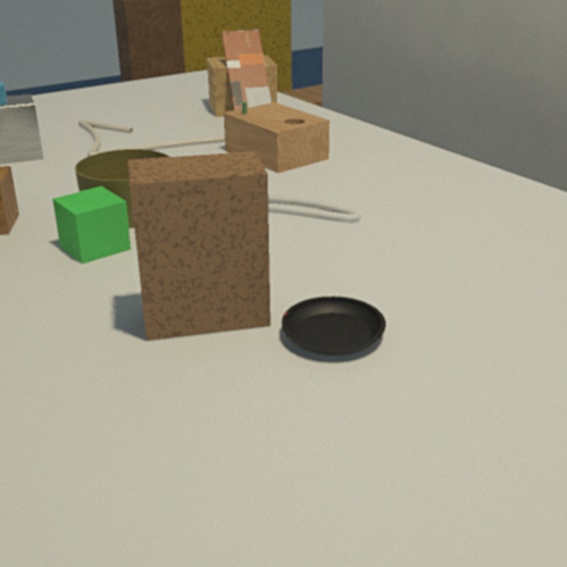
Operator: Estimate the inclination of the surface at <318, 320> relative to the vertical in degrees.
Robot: 90
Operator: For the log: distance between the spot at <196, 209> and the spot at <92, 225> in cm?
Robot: 13.9
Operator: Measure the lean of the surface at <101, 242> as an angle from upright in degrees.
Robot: 0
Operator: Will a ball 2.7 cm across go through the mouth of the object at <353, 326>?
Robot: yes
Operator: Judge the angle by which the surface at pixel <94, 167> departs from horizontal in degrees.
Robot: 87
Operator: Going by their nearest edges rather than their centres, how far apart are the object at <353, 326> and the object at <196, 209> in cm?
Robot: 0.8
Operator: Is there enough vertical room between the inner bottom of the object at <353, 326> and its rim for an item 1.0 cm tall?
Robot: no
